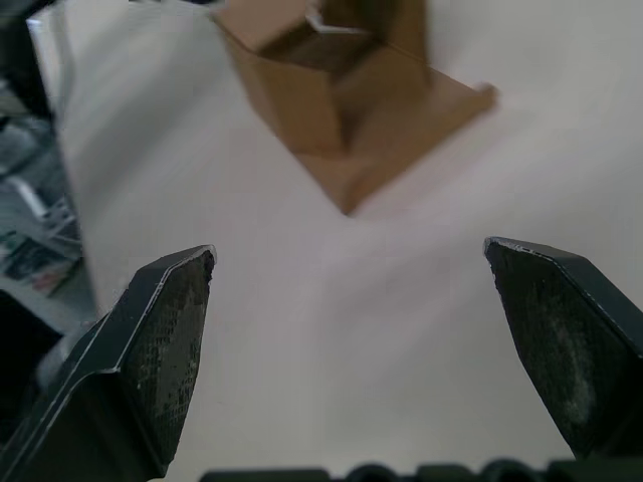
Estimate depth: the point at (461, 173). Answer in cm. about 18cm
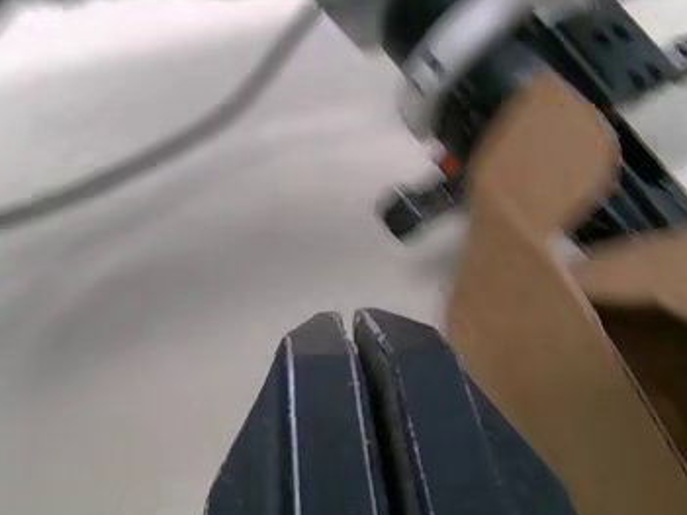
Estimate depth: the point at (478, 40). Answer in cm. about 21cm
